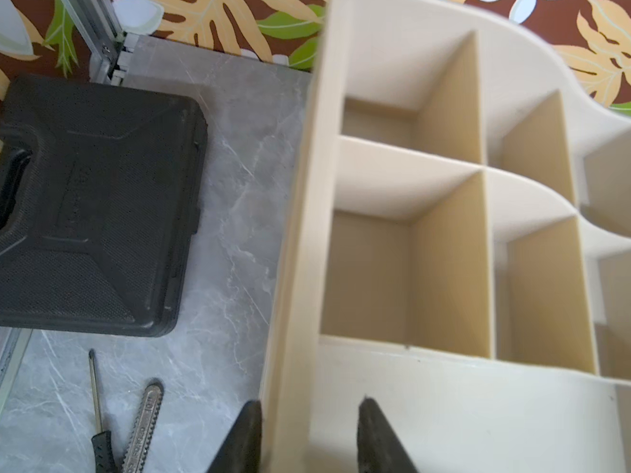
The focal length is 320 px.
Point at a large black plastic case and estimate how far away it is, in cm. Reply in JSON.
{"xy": [72, 254], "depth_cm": 28.2}
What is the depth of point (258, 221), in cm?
38.0
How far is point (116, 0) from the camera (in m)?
0.41
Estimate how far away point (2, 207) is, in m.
0.31
